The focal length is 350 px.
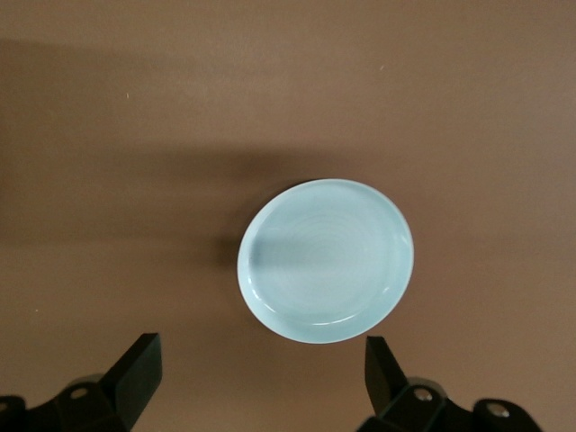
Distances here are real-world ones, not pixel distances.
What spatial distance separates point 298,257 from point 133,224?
170 mm

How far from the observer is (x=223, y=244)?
0.360 m

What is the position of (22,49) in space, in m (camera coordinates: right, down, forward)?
(-0.228, -0.142, 0.294)

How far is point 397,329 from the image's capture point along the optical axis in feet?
1.351

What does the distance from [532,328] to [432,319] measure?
0.449 ft

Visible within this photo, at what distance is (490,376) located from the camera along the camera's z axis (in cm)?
44.7

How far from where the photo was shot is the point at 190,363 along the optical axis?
0.395m

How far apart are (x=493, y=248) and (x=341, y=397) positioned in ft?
0.837

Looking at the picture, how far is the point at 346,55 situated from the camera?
12.71 inches

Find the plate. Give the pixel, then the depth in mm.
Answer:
[326,260], 375 mm

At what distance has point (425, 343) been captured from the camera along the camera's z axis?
0.422 meters

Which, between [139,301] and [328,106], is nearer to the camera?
[328,106]

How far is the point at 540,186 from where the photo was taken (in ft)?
1.249

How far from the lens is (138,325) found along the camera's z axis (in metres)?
0.375

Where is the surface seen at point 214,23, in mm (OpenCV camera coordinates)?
(-67, -170, 304)

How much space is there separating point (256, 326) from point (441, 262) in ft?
0.724

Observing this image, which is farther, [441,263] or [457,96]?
[441,263]
